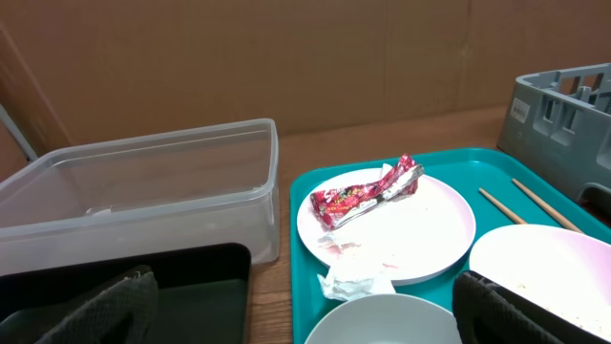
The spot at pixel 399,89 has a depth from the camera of 583 millimetres.
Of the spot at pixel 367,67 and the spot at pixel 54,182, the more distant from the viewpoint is the spot at pixel 367,67.
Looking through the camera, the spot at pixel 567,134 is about 357 millimetres away.
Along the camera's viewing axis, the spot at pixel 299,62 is 553 millimetres out.
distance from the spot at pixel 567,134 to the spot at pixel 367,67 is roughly 316 millimetres
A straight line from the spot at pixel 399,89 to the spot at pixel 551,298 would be 427 millimetres long.
